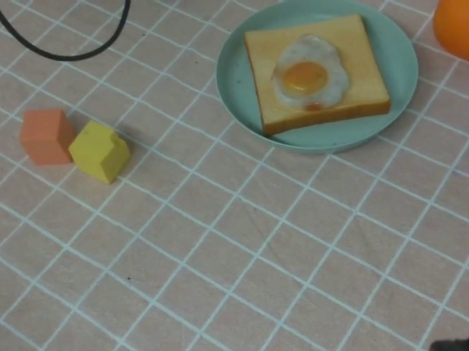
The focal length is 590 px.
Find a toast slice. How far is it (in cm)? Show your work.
Pixel: (366, 99)
Endpoints: (255, 84), (375, 61)
Size in pixels = √((375 - 255)² + (84 - 61)²) = 122 px
Actual size ≈ 11.2 cm
Distance from the camera = focal length × actual size / size in pixels = 590 × 11.2 / 122 = 54.2 cm
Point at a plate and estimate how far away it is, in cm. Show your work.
Pixel: (328, 138)
Endpoints: (216, 76), (417, 76)
Size in pixels = 417 - 216 = 201 px
Actual size ≈ 18.8 cm
Distance from the camera = focal length × actual size / size in pixels = 590 × 18.8 / 201 = 55.2 cm
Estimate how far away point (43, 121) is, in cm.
53.3
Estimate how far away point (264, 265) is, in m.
0.484
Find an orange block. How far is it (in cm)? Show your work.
Pixel: (47, 131)
Endpoints: (47, 109), (47, 164)
Size in pixels = 164 - 109 = 55 px
Actual size ≈ 5.0 cm
Distance from the camera = focal length × actual size / size in pixels = 590 × 5.0 / 55 = 53.6 cm
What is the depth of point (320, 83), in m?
0.532
